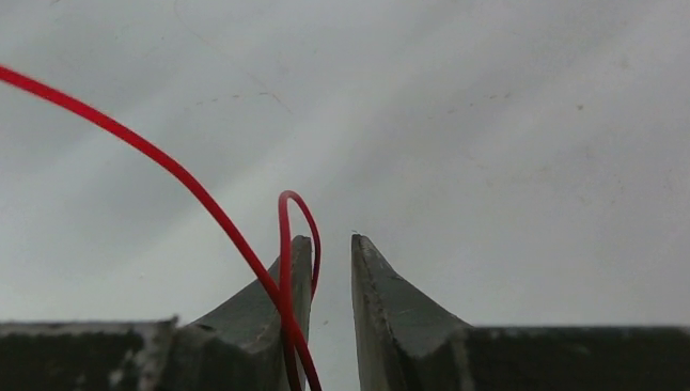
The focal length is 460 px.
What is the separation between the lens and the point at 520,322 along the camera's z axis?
0.250 m

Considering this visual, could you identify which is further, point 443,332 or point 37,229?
point 37,229

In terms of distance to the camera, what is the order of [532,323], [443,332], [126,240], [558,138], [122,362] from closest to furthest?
[122,362] → [443,332] → [532,323] → [126,240] → [558,138]

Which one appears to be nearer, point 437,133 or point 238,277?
point 238,277

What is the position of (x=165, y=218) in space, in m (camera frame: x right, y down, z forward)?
(-0.112, 0.014, 0.282)

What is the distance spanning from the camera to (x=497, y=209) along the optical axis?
0.278 m

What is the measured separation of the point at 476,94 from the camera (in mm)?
314

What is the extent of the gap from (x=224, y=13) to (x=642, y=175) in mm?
312

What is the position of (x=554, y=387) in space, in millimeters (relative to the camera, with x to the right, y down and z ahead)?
(15, 13, 32)

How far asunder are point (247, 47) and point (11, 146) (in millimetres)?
178

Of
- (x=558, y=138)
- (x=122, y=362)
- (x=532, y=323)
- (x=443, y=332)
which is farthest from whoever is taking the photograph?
(x=558, y=138)

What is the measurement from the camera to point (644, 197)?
0.278 m

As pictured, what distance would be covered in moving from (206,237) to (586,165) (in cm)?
23.9

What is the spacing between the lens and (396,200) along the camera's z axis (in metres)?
0.282

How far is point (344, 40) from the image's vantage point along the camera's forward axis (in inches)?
13.31

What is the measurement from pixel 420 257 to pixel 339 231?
50 mm

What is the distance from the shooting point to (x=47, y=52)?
34.2cm

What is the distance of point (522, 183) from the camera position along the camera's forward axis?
11.22 inches

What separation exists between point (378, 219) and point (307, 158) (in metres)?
0.062

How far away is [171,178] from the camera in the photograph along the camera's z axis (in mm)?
294

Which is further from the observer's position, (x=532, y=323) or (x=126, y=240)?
(x=126, y=240)

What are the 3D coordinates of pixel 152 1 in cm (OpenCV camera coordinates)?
(-15.5, -15.6, 36.2)

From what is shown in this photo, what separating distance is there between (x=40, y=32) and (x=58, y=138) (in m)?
0.107
